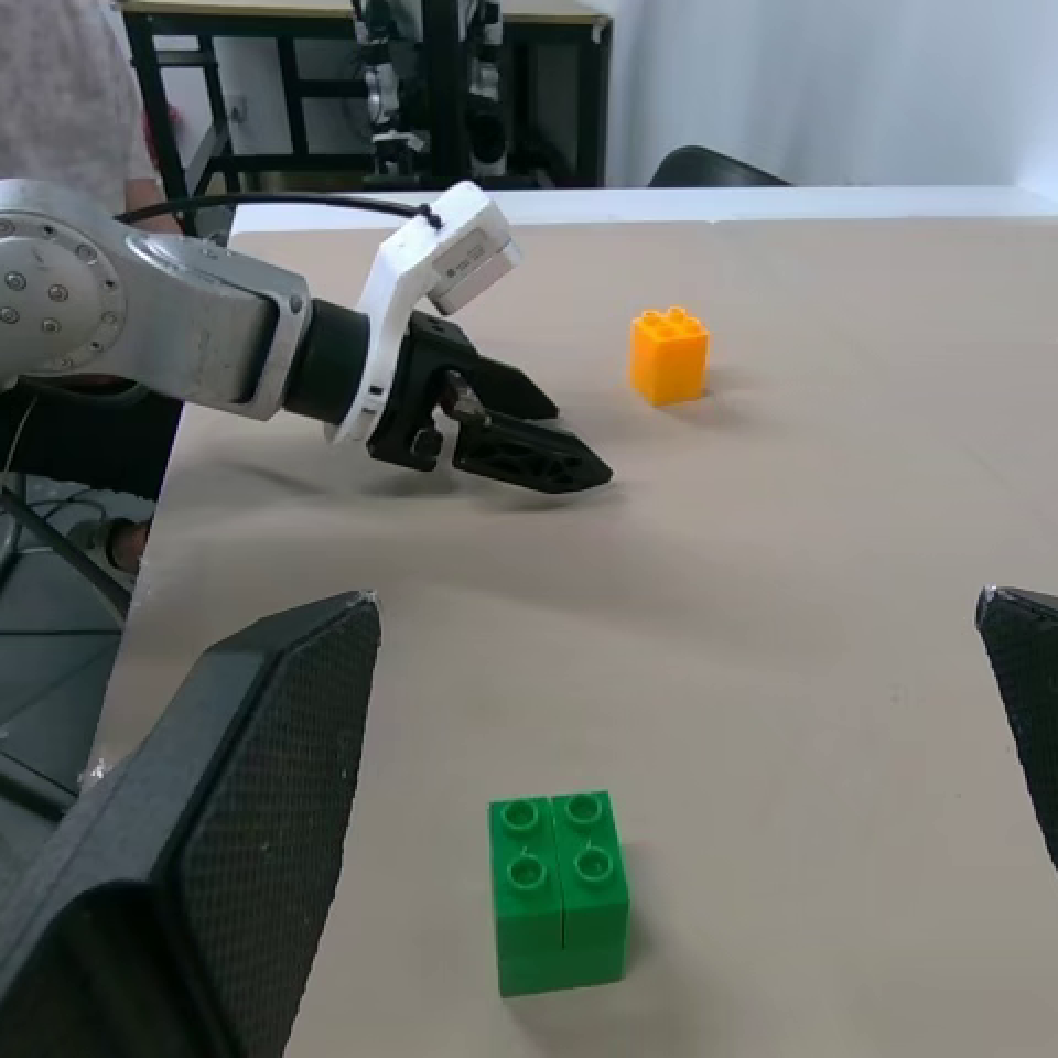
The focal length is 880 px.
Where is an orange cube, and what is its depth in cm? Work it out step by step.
Position in the image: (671, 355)
Edge pixels: (670, 307), (670, 404)
Apparent size = 404 − 307 = 97 px
Real size ≈ 5.1 cm
Depth = focal length × real size / apparent size = 880 × 5.1 / 97 = 46.3 cm
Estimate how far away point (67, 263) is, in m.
0.282
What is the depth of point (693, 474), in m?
0.413
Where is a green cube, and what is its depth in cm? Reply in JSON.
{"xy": [558, 889], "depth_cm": 19.4}
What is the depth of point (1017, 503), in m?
0.407
